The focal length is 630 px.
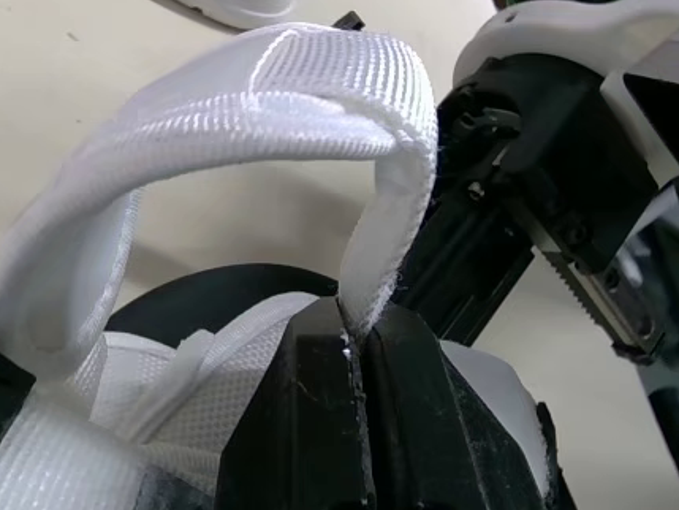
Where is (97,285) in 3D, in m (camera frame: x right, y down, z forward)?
(-0.032, 0.004, 0.079)

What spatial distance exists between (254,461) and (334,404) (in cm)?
1.1

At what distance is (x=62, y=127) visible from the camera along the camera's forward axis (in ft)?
0.638

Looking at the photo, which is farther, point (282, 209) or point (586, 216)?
point (282, 209)

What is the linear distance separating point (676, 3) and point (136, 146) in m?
0.122

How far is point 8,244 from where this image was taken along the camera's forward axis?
69mm

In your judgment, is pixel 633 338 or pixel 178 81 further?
pixel 633 338

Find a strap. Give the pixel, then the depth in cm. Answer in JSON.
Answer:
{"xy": [257, 94], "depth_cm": 6.3}

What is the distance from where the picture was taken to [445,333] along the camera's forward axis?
0.147 m

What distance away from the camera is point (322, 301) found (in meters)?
0.093

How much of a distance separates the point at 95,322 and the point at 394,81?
5.2cm

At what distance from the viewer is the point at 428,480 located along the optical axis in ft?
0.193

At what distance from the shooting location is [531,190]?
14.1 cm

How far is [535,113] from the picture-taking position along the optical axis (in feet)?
0.482

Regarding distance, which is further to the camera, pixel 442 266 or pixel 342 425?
pixel 442 266

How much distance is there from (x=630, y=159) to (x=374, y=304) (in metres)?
0.097

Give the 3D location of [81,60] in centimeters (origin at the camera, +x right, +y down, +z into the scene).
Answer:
(-9.4, -7.0, 22.0)

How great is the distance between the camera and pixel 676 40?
5.03 inches
